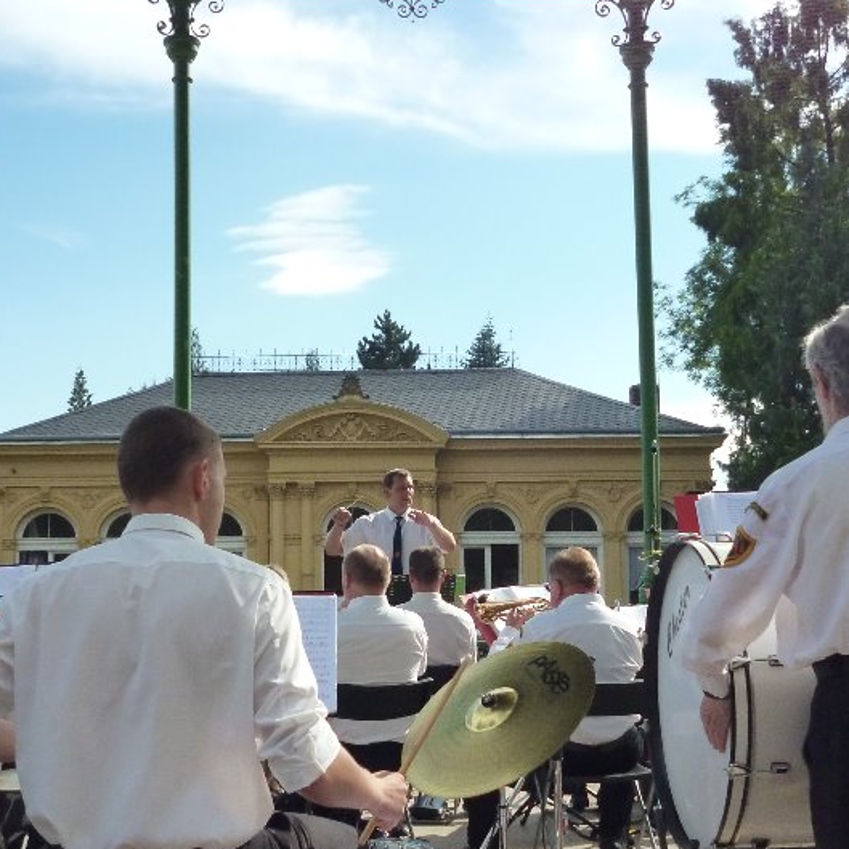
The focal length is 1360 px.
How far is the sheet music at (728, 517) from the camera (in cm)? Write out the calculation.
Endpoints: (697, 498), (754, 498)
Physical size ≈ 30.5 cm
Apparent size = 754 - 697 = 57 px
Depth = focal length · physical size / apparent size = 1360 · 30.5 / 57 = 727.7 cm
